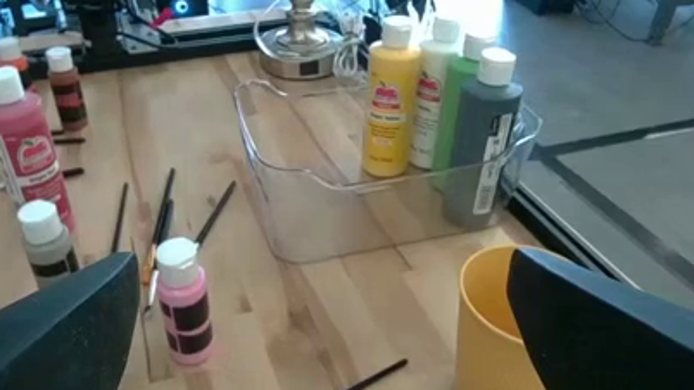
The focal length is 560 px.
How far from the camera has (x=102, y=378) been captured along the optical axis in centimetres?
8.7

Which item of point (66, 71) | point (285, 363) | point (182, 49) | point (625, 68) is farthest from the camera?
point (625, 68)

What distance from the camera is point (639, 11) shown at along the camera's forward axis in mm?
3520

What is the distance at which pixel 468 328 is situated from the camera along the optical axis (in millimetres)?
343

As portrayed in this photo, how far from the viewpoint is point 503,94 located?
466 millimetres

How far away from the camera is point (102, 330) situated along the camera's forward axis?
0.282ft

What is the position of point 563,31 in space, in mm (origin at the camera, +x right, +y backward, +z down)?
(1228, -3338, -936)

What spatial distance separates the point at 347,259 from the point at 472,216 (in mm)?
121

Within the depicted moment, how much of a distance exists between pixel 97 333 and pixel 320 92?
2.307 feet

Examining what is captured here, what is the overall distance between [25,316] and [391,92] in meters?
0.489

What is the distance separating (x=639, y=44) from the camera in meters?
3.221

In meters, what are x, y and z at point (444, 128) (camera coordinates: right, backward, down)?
(0.091, -0.548, -0.064)

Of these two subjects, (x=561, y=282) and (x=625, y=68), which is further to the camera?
(x=625, y=68)

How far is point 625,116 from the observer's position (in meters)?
2.530

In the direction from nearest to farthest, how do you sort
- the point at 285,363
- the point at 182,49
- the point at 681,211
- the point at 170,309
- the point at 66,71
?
the point at 170,309 < the point at 285,363 < the point at 66,71 < the point at 182,49 < the point at 681,211

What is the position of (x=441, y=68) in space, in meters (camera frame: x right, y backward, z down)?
(0.086, -0.534, -0.118)

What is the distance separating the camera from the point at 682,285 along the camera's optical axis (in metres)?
1.716

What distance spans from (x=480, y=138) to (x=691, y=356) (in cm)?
42.6

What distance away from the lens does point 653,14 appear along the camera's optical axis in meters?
3.273

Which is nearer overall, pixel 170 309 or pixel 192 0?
pixel 170 309

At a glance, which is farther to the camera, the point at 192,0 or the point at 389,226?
the point at 192,0

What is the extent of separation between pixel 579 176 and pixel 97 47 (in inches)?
71.49

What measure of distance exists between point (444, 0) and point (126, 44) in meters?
3.212
